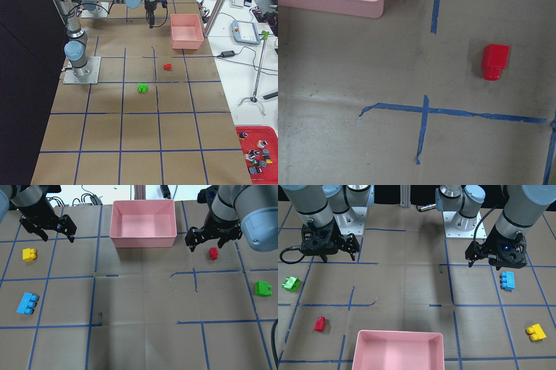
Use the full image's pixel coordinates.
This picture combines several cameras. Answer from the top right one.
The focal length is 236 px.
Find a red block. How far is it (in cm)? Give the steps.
Position in the image: (495, 61)
Opposite edges: (491, 80), (497, 44)
Apparent size = sqrt((497 - 491)**2 + (80 - 44)**2) = 36 px
Real size ~ 5.8 cm
Distance from the camera = focal length * real size / apparent size = 236 * 5.8 / 36 = 38.0 cm
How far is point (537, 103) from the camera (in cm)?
42.4
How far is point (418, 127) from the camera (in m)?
0.43
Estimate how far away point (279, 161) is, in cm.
44.0
